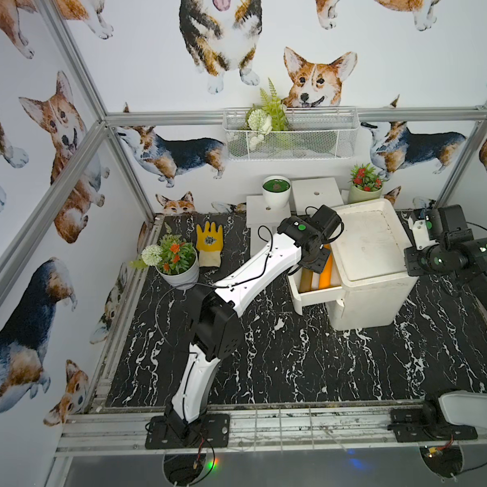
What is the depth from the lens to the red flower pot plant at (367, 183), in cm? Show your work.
Edge pixels: (350, 183), (384, 183)
Physical size ≈ 10.7 cm
Size in pixels = 384 − 350 = 34 px
Focal length ≈ 300 px
Depth = focal length × physical size ÷ size in pixels = 300 × 10.7 ÷ 34 = 94.4 cm
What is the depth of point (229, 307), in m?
0.509
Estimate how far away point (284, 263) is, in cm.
58.5
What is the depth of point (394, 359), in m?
0.867
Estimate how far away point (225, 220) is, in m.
1.224
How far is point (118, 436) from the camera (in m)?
0.767
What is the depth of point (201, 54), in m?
0.825
